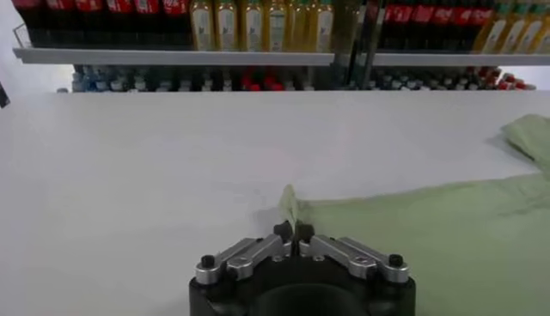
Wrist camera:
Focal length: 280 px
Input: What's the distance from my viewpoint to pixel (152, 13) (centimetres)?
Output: I'd estimate 75.0 cm.
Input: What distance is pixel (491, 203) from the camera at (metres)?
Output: Depth: 0.267 m.
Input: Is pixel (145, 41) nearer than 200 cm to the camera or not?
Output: yes
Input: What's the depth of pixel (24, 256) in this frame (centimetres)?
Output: 19.0 cm or so.
